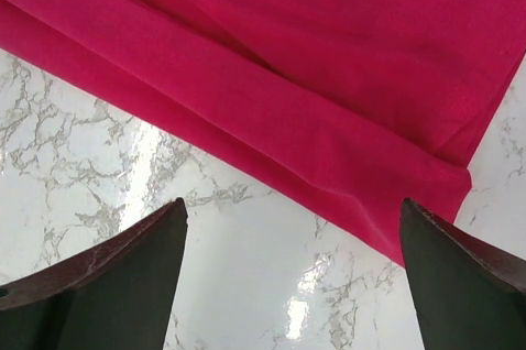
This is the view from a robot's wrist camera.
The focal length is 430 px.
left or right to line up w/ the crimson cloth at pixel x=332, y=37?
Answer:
right
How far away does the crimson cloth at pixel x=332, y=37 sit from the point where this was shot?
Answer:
0.258m
